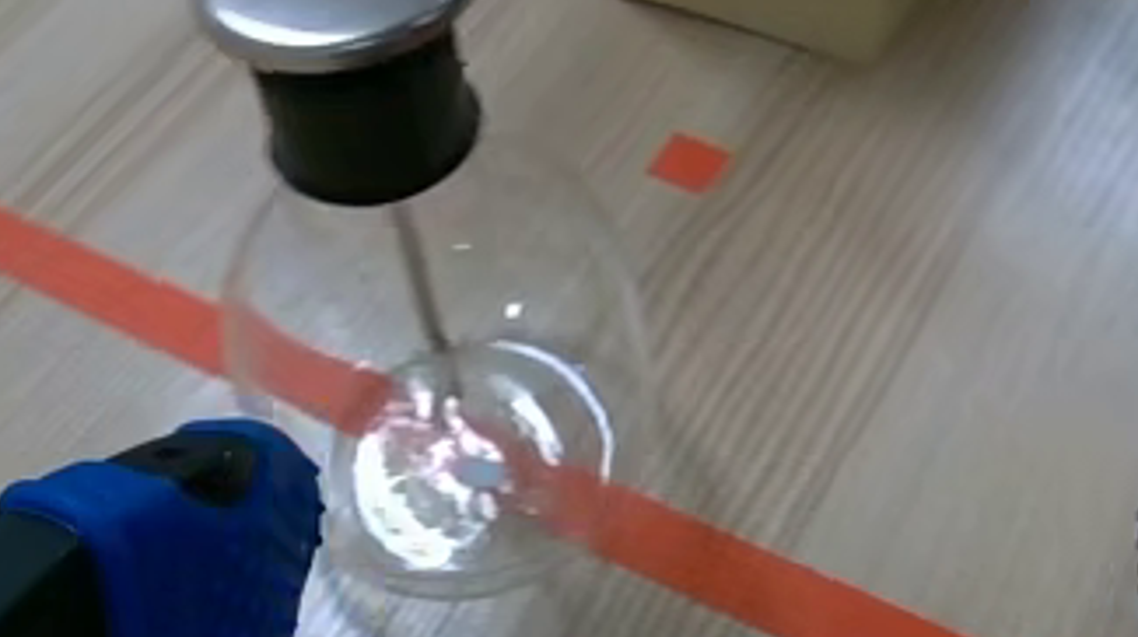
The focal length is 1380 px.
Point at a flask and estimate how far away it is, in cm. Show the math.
Location: (425, 306)
Edges: (224, 311), (560, 170)
Span in the image = sqrt((560 - 224)^2 + (311 - 170)^2) = 364 px
Actual span: about 7.6 cm
Depth = focal length * actual span / span in the image = 1380 * 7.6 / 364 = 28.8 cm
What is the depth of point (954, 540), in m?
0.328
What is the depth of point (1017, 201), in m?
0.384
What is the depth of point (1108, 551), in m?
0.322
